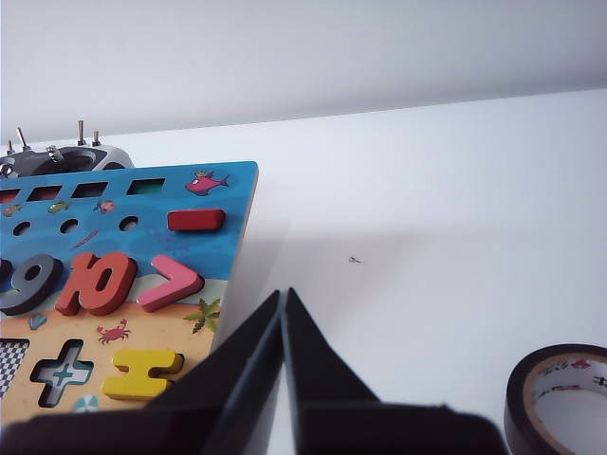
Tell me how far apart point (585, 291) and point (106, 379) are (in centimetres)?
23.6

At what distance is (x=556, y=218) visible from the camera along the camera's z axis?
0.892ft

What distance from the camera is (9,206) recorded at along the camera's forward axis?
303mm

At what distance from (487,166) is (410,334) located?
186 millimetres

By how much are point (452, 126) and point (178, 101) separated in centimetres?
34.9

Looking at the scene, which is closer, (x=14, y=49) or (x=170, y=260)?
(x=170, y=260)

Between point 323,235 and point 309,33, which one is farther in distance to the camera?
point 309,33

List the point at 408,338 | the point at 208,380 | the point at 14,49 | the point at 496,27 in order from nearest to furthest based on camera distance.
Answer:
the point at 208,380, the point at 408,338, the point at 496,27, the point at 14,49

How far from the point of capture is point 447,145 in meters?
0.386

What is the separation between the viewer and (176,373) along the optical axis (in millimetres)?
197

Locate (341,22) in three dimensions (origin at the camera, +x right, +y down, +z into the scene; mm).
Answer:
(36, -225, 478)

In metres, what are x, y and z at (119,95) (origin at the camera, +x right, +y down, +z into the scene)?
(-0.252, -0.174, 0.575)

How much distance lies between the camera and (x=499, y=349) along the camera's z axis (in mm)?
200

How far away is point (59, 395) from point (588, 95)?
49.7cm

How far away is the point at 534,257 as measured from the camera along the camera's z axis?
0.808 feet

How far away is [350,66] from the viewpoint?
50.2 cm

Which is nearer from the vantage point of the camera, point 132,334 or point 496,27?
point 132,334

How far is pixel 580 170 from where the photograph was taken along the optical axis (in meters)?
0.313

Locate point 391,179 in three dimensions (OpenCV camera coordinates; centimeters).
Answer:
(6.7, -3.8, 35.2)

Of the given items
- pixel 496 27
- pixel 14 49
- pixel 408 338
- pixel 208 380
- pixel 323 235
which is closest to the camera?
pixel 208 380

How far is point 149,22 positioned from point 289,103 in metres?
0.190

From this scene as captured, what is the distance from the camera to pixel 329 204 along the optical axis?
1.100 feet

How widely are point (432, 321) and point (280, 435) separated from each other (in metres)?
0.093
